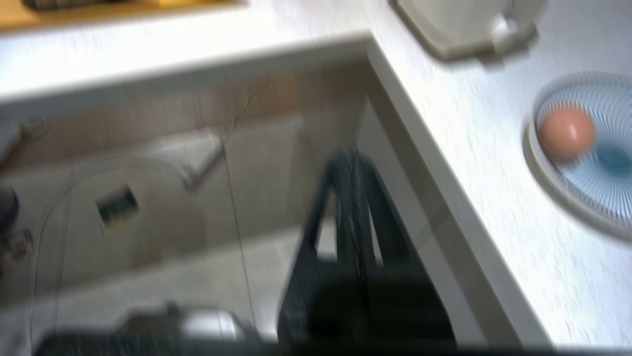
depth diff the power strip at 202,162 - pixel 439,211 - 851 mm.
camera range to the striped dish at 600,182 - 300 mm.
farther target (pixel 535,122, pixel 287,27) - Pixel 287,27.
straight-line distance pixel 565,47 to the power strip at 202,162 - 1146 mm.
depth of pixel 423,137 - 351 mm.
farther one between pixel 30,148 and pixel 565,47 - Pixel 30,148.
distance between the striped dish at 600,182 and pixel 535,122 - 82 mm.
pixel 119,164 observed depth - 1268 mm.
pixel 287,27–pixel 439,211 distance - 306 mm.
